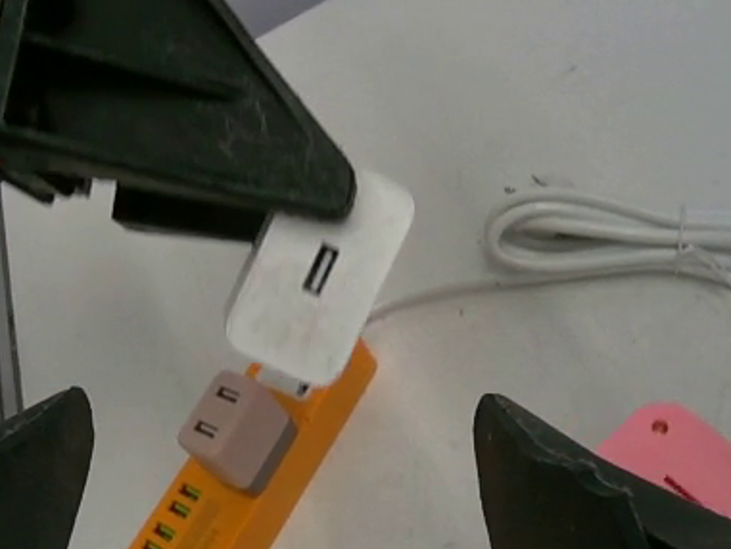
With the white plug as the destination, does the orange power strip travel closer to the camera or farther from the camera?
closer

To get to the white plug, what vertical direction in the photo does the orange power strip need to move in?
up

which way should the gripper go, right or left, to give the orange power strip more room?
right

